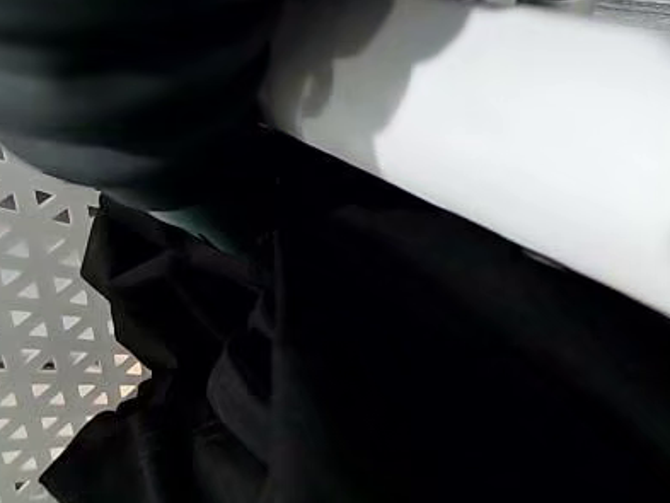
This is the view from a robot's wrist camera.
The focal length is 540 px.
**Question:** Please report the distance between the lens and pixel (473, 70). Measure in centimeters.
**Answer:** 6.8

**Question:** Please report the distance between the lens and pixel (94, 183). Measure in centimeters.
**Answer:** 6.8

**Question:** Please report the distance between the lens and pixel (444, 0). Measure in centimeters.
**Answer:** 7.2

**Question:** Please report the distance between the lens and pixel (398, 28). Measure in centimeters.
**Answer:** 7.5

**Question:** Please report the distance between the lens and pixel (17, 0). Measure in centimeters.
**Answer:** 4.9

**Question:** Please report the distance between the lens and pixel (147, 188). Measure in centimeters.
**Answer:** 7.1

